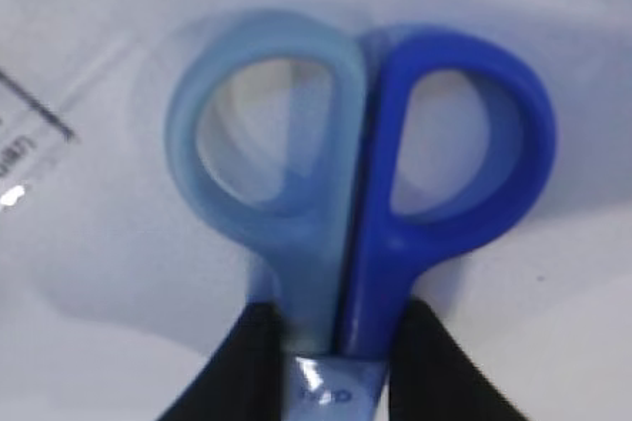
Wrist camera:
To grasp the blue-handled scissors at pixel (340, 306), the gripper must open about 46 mm.
